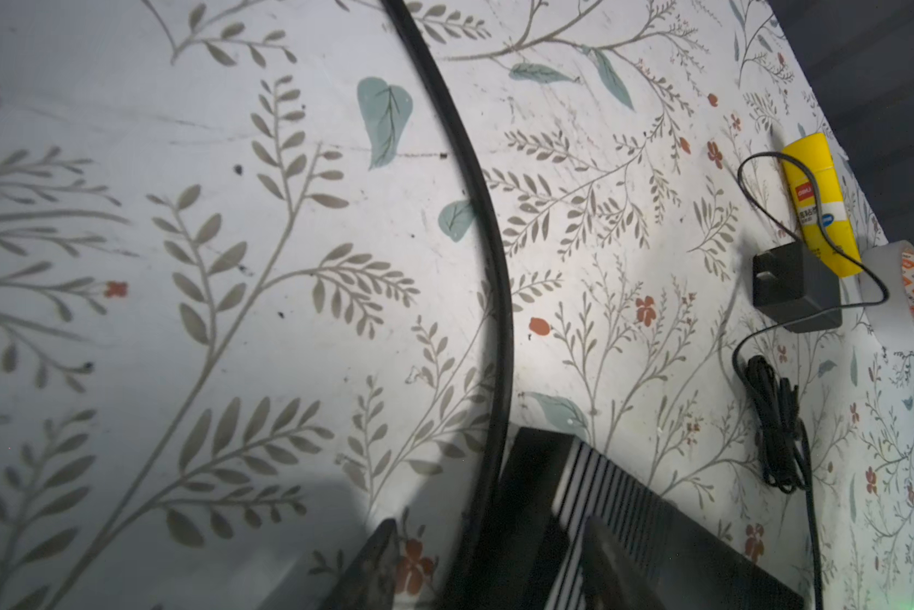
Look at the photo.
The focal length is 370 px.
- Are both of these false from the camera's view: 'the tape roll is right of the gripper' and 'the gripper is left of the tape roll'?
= no
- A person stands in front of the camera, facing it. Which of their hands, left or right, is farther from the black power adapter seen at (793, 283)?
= right
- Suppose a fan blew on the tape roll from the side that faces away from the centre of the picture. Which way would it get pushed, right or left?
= left
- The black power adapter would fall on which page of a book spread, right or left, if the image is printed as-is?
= right
